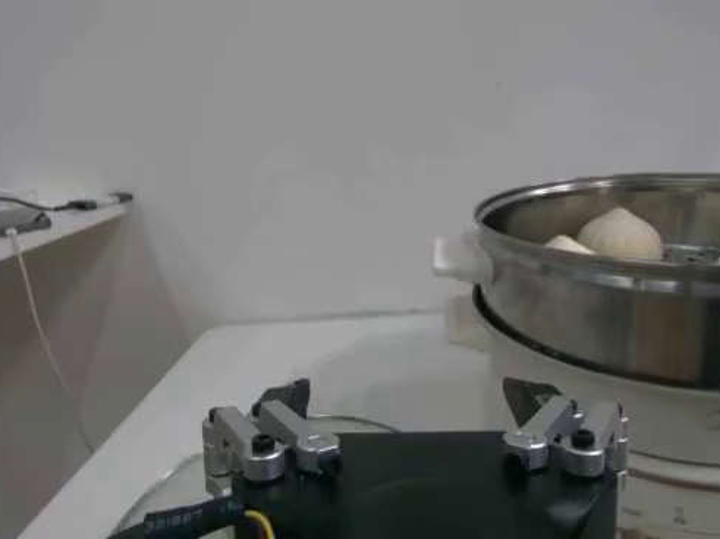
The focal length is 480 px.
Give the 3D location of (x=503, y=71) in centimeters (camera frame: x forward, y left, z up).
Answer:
(61.8, -18.7, 25.8)

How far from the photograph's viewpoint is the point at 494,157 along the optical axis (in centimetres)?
66.0

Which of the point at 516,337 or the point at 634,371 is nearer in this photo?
the point at 634,371

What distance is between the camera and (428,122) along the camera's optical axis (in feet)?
2.150

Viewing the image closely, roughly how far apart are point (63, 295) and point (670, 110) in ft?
3.095

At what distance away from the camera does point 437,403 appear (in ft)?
1.706

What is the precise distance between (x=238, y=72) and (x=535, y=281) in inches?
20.96

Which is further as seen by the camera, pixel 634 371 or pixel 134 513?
pixel 134 513

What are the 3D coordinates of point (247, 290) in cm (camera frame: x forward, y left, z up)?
(76.5, 17.6, -3.4)

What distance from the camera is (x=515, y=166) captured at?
2.168 ft

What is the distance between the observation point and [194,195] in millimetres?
727

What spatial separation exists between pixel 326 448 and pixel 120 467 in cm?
42.0

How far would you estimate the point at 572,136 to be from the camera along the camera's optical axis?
63.8cm

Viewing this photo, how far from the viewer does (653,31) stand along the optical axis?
0.581 m

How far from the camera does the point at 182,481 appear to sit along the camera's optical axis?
1.470 feet

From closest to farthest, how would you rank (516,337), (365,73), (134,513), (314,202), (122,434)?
(516,337) < (134,513) < (122,434) < (365,73) < (314,202)

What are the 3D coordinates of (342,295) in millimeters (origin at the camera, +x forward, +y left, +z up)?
(752, 26, -40)

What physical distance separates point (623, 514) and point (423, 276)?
0.457 metres

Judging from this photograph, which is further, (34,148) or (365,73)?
(34,148)

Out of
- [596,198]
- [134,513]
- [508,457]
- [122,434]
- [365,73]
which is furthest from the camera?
[365,73]

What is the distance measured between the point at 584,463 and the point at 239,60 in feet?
2.166

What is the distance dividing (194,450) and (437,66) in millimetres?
541

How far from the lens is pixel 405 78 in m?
0.639
